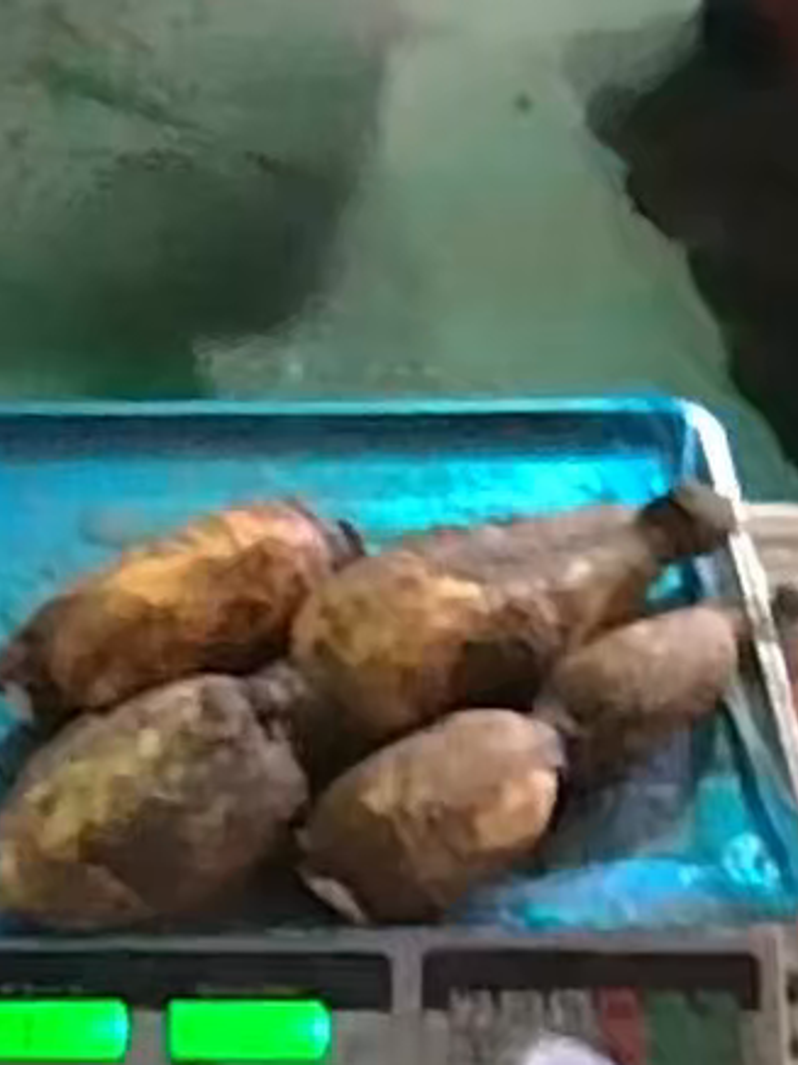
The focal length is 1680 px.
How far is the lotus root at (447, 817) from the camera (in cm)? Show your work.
Edge pixels: (313, 892), (559, 733)
True size ≈ 9.9 cm
Apparent size = √((559 − 313)² + (892 − 733)²) = 293 px
Distance from the camera = focal length × true size ÷ apparent size = 1680 × 9.9 ÷ 293 = 56.8 cm
